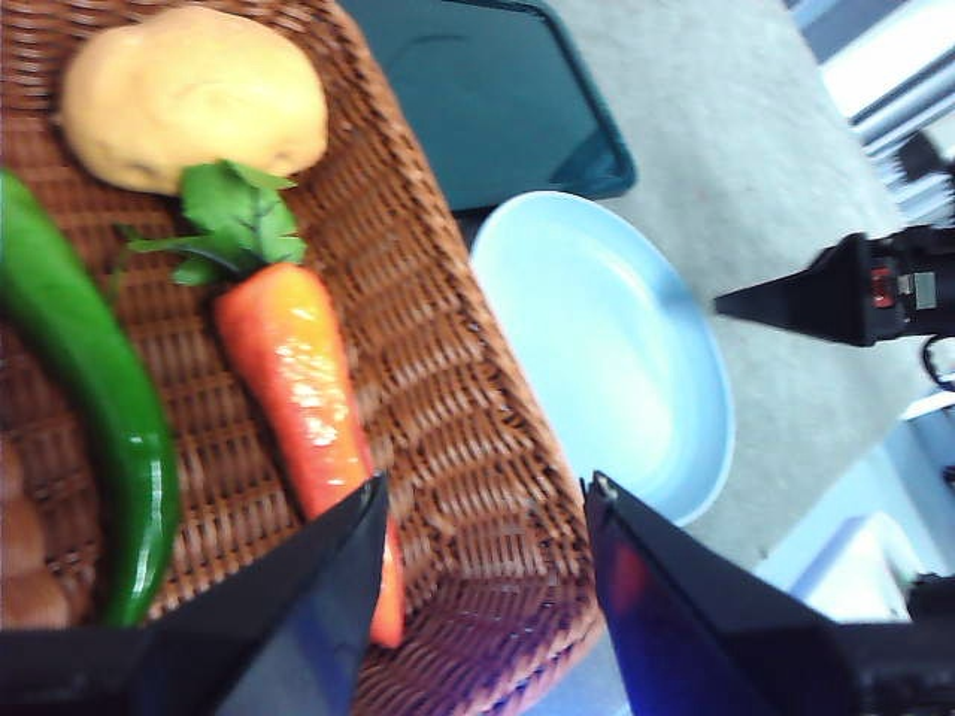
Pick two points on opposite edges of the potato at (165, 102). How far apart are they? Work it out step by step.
Physical span ≈ 9.2 cm
Endpoints: (56, 119), (320, 78)
Span in pixels = sqrt((320 - 56)^2 + (119 - 78)^2) = 267 px
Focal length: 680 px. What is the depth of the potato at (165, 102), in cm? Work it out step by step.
Distance from the camera = focal length * physical span / span in pixels = 680 * 9.2 / 267 = 23.4 cm
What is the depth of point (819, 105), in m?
0.839
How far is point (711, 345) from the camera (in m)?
0.443
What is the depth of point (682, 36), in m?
0.670
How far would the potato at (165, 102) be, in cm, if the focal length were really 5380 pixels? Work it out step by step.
Distance from the camera = focal length * physical span / span in pixels = 5380 * 9.2 / 267 = 185.4 cm
